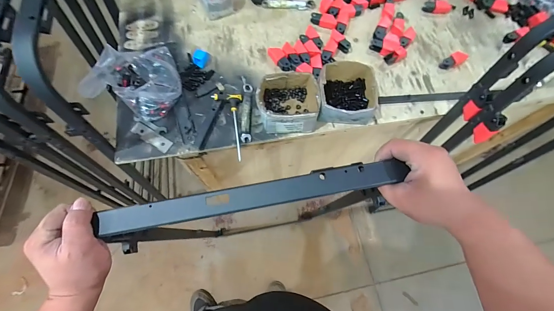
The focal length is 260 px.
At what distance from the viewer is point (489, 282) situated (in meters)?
0.296

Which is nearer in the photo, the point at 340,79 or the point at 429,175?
the point at 429,175

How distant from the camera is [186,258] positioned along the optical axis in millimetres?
1305

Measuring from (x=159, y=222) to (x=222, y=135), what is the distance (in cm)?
43.8

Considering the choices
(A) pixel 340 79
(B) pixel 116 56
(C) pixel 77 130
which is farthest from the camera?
(A) pixel 340 79

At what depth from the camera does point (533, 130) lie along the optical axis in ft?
3.551

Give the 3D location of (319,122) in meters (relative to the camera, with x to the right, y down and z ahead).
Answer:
(0.120, -0.093, 0.750)

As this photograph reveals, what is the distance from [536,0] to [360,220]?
1175 mm

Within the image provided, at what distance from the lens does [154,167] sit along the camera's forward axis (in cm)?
146.3

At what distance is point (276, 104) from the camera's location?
757 millimetres

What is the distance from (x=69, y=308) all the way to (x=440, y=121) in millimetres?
941

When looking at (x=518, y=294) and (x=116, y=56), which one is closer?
(x=518, y=294)

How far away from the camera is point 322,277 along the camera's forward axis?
4.220 ft

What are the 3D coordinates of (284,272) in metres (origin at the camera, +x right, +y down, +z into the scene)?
(0.038, 0.568, 1.285)

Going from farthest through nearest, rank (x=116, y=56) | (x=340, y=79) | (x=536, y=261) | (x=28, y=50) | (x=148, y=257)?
(x=148, y=257)
(x=340, y=79)
(x=116, y=56)
(x=28, y=50)
(x=536, y=261)

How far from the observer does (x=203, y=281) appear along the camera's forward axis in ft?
4.199

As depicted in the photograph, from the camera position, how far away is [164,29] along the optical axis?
0.858 m

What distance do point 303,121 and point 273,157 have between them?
0.844 ft

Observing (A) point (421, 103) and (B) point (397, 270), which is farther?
(B) point (397, 270)

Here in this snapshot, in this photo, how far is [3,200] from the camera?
136.3 cm

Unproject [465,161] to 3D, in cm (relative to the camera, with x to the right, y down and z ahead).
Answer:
(100.6, 3.3, 141.3)

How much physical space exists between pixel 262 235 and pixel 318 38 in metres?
0.949

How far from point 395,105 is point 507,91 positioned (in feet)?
0.838
